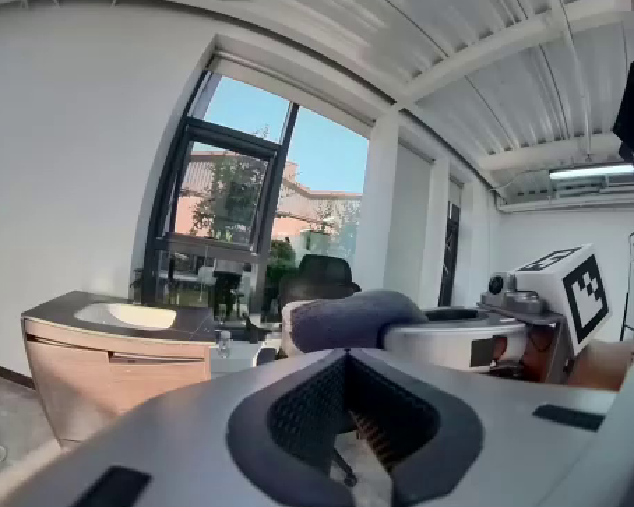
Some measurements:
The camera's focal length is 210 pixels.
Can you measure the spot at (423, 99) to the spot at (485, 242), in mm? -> 2363 millimeters
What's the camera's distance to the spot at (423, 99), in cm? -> 172.2 centimeters
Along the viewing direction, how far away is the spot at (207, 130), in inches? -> 54.0 inches
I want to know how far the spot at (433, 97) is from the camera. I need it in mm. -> 1663 millimeters
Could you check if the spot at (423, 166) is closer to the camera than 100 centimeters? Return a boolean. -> False
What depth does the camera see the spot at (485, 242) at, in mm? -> 2718 millimeters
